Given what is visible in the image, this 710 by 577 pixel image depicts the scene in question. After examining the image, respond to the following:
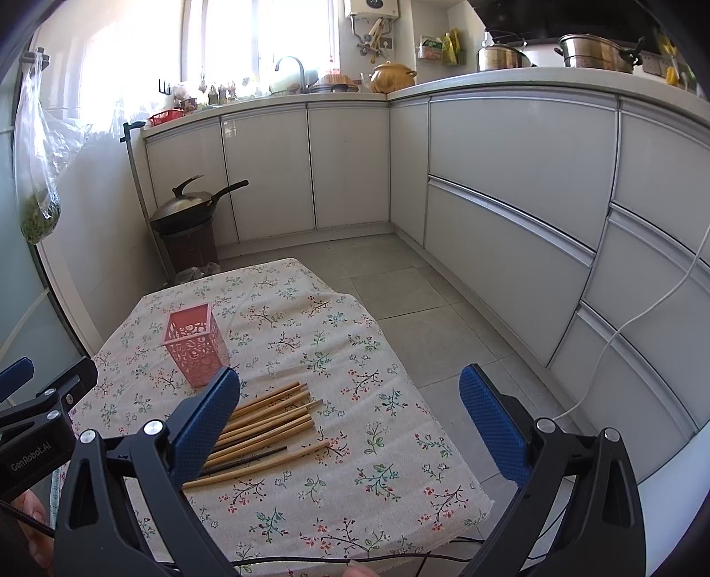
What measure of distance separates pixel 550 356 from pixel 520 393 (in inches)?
5.18

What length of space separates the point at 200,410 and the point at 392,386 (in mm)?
316

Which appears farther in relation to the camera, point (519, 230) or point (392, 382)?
point (519, 230)

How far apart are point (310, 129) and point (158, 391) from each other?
120.0 centimetres

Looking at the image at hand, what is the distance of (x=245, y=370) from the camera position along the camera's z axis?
395mm

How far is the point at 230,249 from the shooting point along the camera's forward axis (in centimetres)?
132.3

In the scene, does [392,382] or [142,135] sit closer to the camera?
[392,382]

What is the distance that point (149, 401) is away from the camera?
1.062 feet

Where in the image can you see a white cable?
(644,311)

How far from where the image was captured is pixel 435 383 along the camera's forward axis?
2.187 feet

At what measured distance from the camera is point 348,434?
11.95 inches

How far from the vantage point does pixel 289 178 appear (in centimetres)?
120.6

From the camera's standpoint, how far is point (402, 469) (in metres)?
0.26

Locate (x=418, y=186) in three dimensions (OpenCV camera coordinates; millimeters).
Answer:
(289, -452, 1070)

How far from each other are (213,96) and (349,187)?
1.16 m

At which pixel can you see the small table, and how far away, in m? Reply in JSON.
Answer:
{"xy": [400, 444], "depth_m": 0.285}

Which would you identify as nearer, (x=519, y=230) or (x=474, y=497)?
(x=474, y=497)

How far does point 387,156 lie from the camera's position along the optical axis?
1258mm

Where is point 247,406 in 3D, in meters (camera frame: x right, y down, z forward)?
(-0.139, 0.154, 0.331)
